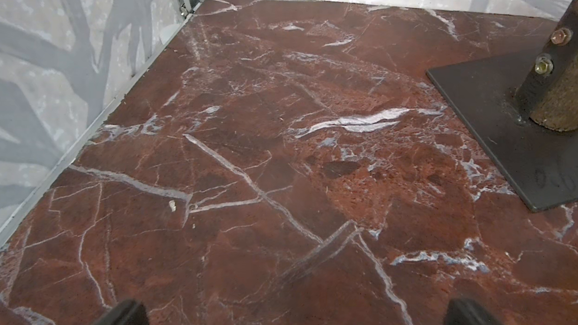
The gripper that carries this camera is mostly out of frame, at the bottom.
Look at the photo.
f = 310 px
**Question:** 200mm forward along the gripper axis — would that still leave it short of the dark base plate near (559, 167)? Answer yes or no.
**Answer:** No

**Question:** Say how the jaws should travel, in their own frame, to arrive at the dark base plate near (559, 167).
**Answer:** 18.6cm to the right, 2.8cm down, 12.5cm forward

